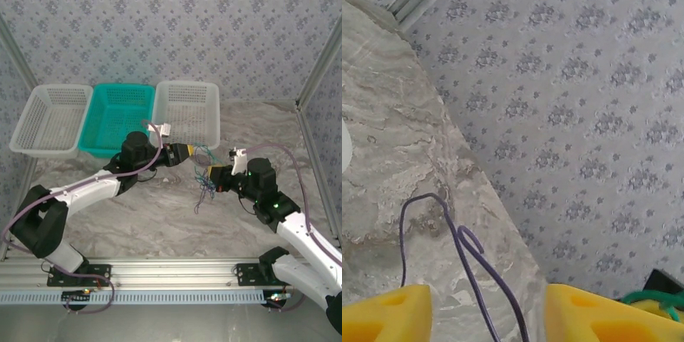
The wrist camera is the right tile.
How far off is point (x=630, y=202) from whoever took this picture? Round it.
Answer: 63 cm.
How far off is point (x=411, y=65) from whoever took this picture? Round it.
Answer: 61 cm.
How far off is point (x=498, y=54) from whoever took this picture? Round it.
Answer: 66 cm.
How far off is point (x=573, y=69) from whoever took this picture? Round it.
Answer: 62 cm.
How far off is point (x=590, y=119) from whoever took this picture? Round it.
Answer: 63 cm.
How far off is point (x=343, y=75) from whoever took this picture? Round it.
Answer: 44 cm.
